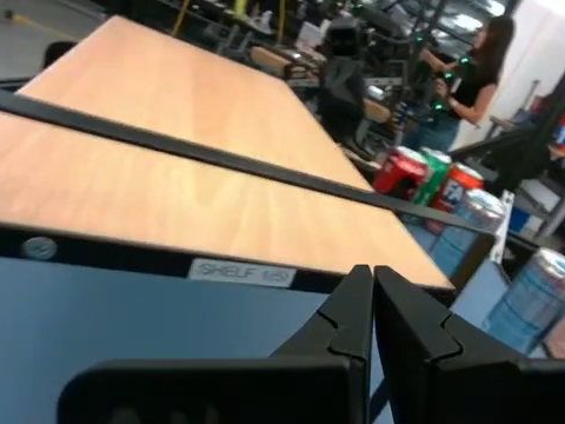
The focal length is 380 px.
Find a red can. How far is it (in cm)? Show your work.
Location: (399, 177)
Edges: (384, 163), (418, 184)
Size in the image = √((418 − 384)² + (184 − 163)²) = 40 px
True size ≈ 6.2 cm
Depth = focal length × true size ÷ size in the image = 380 × 6.2 ÷ 40 = 58.9 cm
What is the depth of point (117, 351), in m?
0.265
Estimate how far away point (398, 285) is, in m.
0.089
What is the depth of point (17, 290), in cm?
26.4
